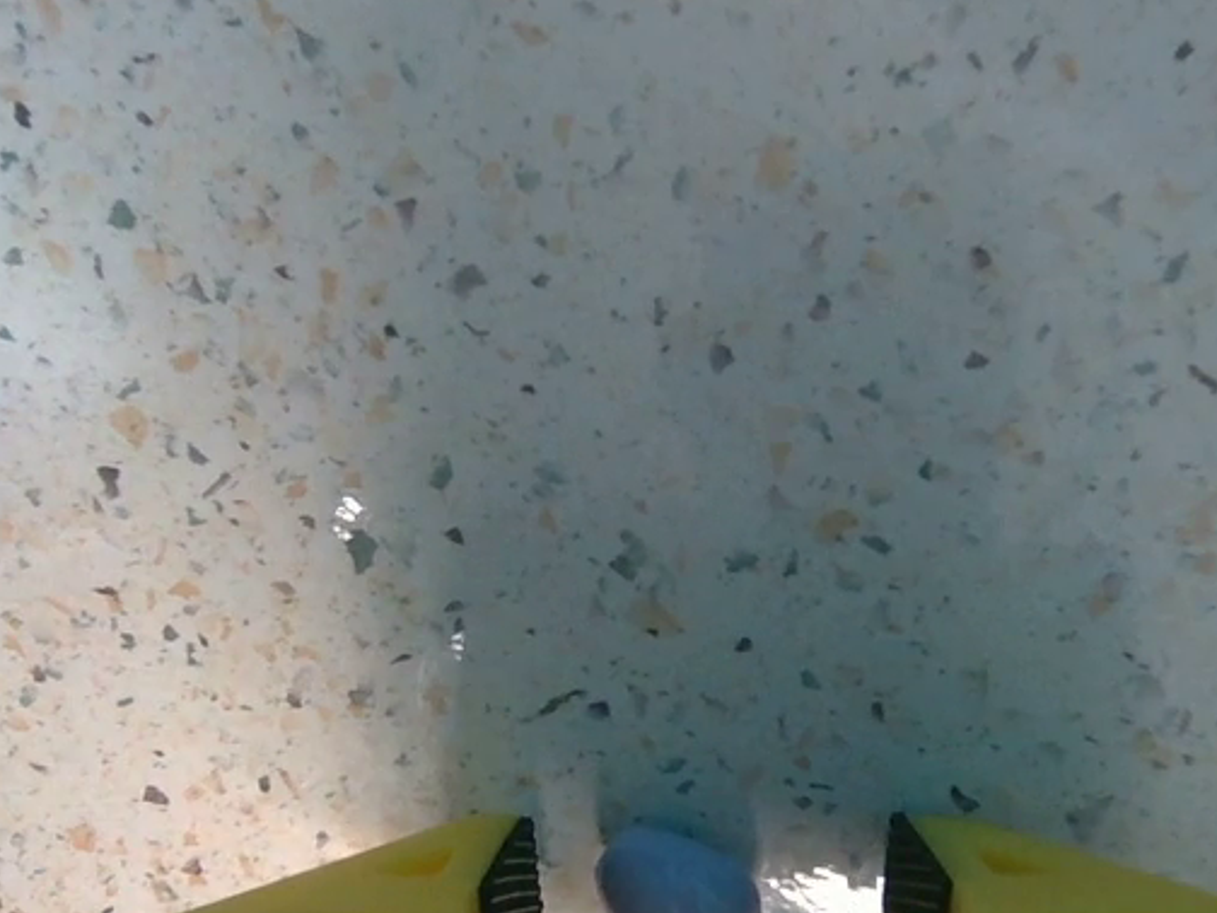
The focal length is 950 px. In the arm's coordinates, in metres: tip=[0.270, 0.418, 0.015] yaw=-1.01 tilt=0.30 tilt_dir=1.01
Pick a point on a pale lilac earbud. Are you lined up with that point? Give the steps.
Pale lilac earbud: pixel (674, 906)
Where the gripper would land: (710, 860)
Offset right in the picture ≈ -0.002 m
Offset up in the picture ≈ -0.002 m
Picture right, in the arm's axes = (cos(yaw), sin(yaw)) = (cos(-1.01), sin(-1.01)) = (0.532, -0.847)
Picture up, in the arm's axes = (-sin(yaw), cos(yaw)) = (0.847, 0.532)
Move = offset right * picture right + offset up * picture up = -0.002 * (0.532, -0.847) + (-0.002) * (0.847, 0.532) = (-0.003, 0.001) m
New position = tip + move = (0.270, 0.418) + (-0.003, 0.001) = (0.267, 0.419) m
Distance to move = sqrt((-0.003)^2 + 0.001^2) = 0.003 m
Lined up (within 0.02 m)? 0.003 < 0.02, so yes
